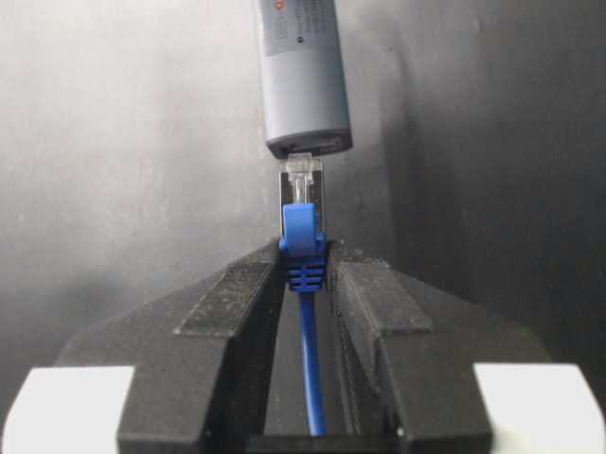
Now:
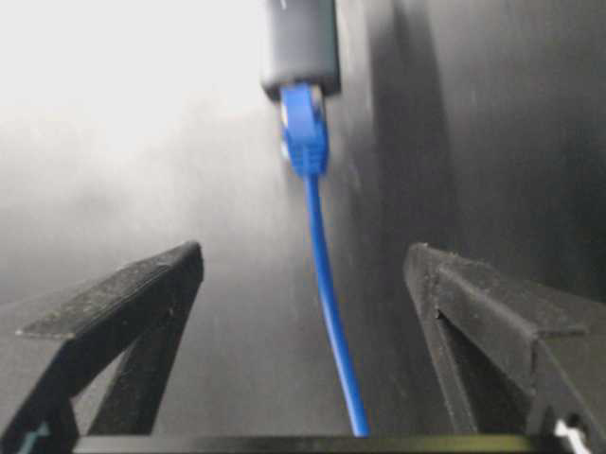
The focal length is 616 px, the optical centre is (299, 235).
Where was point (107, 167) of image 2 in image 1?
[89, 237]
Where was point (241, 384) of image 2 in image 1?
out of view
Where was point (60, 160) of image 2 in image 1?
[39, 224]
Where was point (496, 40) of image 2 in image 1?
[496, 135]
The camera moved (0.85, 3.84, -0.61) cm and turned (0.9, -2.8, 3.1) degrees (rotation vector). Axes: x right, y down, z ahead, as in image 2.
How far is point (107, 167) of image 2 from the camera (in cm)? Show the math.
Same point in image 1: (89, 237)
Lens distortion: small
Without the rotation = (89, 237) rotated by (-0.9, 2.8, -3.1) degrees = (123, 257)
Parallax in y = 257 - 167 = 90 px
Pixels from centre = 257 - 235 = 22 px
Depth = (focal length * move down - pixels from centre * move ahead) / parallax = (616 * 3.84 - 22 * (-0.61)) / 90 = (2365.44 - (-13.42)) / 90 = 2378.86 / 90 = 26.4 cm
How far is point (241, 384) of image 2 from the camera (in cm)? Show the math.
Same point in image 1: out of view, so can't triangulate
Depth by eye ~ 22.9 cm
